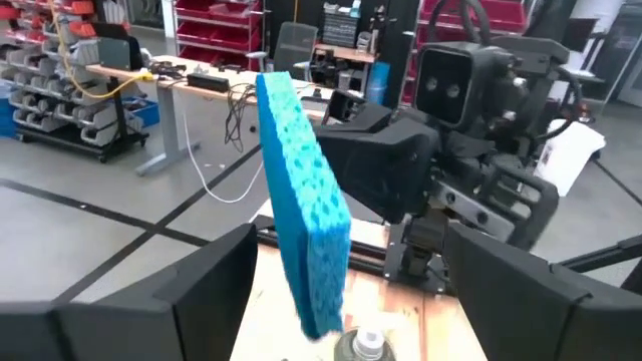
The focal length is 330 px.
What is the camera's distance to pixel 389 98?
14.878ft

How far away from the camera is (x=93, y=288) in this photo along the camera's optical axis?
160.1 centimetres

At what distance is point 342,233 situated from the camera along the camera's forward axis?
3.16 inches

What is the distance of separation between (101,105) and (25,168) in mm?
731

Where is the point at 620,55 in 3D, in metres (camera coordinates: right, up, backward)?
(4.117, 1.779, -4.466)

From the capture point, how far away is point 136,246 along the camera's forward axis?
1898mm

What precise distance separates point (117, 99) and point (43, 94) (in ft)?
1.819

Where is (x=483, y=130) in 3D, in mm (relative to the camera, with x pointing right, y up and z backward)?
(104, 34, -210)

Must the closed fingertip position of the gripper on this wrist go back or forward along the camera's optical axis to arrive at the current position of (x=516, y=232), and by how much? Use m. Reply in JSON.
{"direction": "forward", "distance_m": 0.038}

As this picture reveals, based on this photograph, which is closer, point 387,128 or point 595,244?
point 387,128

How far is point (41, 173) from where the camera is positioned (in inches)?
95.63

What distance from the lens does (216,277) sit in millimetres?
74

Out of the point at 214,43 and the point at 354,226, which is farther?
the point at 214,43

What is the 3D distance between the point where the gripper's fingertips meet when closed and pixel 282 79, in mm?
77

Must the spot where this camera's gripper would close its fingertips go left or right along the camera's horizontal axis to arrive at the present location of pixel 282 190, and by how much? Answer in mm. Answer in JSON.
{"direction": "left", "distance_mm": 23}

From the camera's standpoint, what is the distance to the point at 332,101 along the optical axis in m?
0.281

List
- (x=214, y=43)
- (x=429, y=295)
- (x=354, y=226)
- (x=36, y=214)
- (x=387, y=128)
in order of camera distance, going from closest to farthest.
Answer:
(x=387, y=128), (x=429, y=295), (x=354, y=226), (x=36, y=214), (x=214, y=43)

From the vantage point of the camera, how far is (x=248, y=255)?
0.313 ft

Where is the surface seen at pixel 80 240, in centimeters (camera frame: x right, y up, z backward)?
(-142.6, -33.1, -188.6)

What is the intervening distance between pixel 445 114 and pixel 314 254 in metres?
0.163

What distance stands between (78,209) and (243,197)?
107.3 cm

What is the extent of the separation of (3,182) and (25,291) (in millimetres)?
1250

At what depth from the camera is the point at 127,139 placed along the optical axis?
285.9 cm

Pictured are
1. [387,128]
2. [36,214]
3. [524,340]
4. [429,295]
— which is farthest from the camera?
[36,214]

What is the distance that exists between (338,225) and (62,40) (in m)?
2.974

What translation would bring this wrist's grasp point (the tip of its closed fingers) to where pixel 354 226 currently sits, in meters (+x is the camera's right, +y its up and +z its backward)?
(0.068, -0.089, -0.720)

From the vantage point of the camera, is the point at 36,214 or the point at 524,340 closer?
the point at 524,340
